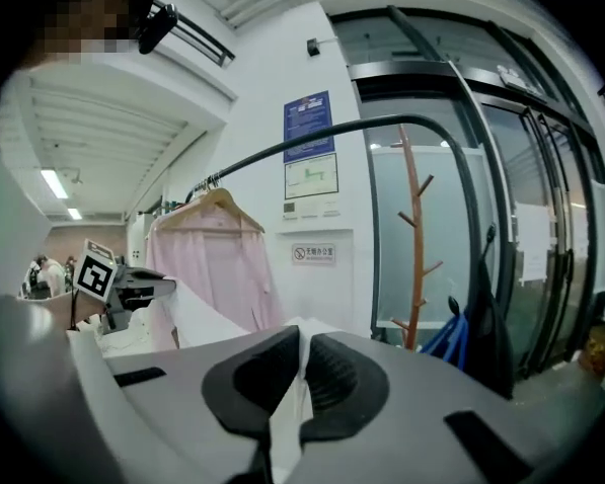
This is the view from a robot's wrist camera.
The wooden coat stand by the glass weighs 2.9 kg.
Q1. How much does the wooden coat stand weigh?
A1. The wooden coat stand weighs 2.9 kg.

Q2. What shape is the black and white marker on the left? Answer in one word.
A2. Square

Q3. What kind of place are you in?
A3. Indoors, near a glass entrance

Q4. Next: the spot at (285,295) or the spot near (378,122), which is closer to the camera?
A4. spot near (378,122)

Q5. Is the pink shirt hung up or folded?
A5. The pink shirt is hung up on a hanger.

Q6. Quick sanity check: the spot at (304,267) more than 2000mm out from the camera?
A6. No.

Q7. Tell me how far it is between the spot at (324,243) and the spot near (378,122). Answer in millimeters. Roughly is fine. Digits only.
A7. 589

